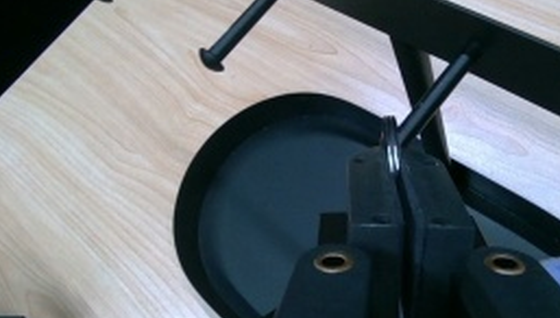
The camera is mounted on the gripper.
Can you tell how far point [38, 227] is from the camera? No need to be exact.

16in

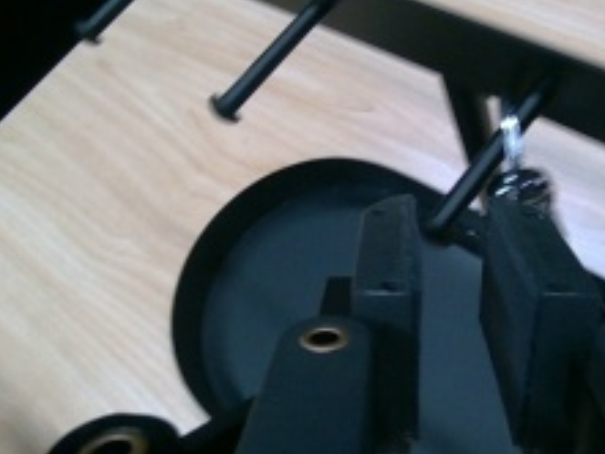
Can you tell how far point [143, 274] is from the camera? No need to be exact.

15in

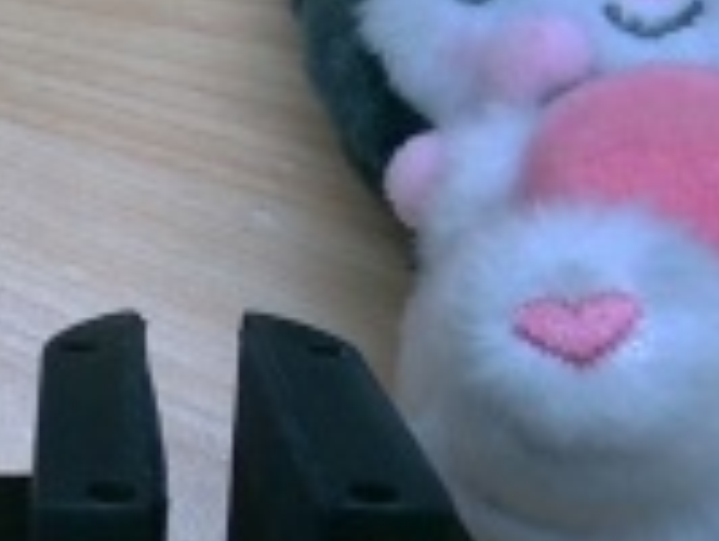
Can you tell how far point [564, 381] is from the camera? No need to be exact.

4in

